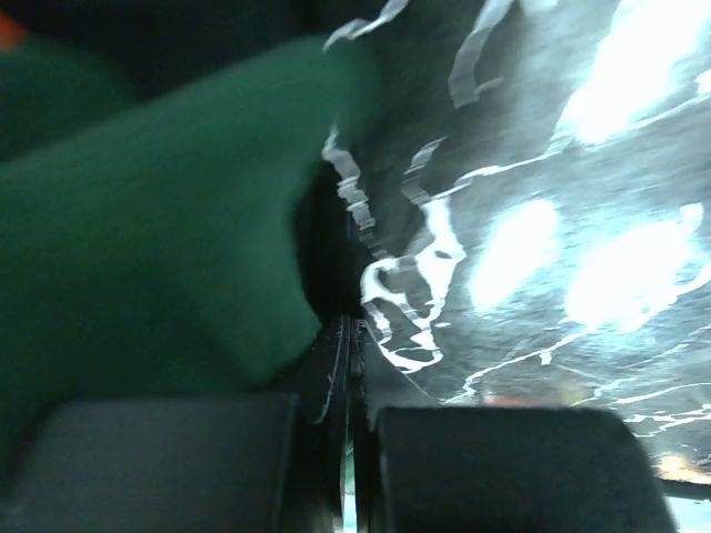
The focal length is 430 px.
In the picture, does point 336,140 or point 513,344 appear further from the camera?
point 513,344

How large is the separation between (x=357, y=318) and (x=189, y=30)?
0.10 metres

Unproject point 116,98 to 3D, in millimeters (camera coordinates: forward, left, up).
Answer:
(81, 46, 33)

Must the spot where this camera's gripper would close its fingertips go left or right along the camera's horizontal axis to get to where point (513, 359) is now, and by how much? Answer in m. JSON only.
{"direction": "right", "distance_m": 0.061}

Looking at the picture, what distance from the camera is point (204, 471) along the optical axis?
1.20 inches

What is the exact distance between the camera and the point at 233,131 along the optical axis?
0.259 ft

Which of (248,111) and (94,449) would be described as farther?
(248,111)

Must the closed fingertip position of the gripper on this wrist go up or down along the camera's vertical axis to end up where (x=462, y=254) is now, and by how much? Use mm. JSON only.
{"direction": "up", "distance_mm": 23}

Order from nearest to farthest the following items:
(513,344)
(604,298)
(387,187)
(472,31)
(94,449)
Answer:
(94,449)
(472,31)
(387,187)
(604,298)
(513,344)

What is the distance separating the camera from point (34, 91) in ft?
0.25

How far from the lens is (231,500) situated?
1.16 inches

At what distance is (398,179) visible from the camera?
96 millimetres

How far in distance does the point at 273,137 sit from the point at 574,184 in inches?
2.54

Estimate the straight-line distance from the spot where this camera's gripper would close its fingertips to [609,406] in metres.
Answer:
0.13

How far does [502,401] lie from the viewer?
0.20 meters

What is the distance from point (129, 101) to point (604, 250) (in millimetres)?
114

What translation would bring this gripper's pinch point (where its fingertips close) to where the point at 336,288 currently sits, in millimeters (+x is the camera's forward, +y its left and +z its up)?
(-17, 5, 14)

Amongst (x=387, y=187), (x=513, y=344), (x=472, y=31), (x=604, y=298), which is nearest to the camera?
(x=472, y=31)

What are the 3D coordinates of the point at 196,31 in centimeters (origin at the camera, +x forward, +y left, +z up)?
(7.3, 2.7, 4.1)

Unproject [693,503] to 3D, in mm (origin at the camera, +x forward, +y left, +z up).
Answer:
(337, -264, -183)

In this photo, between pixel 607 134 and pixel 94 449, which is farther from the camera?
pixel 607 134

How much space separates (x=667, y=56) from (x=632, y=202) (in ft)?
0.11

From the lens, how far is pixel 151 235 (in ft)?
0.28

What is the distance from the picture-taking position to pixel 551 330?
14.4 cm

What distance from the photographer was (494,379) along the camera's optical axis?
0.18 metres

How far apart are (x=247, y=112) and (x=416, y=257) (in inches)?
2.34
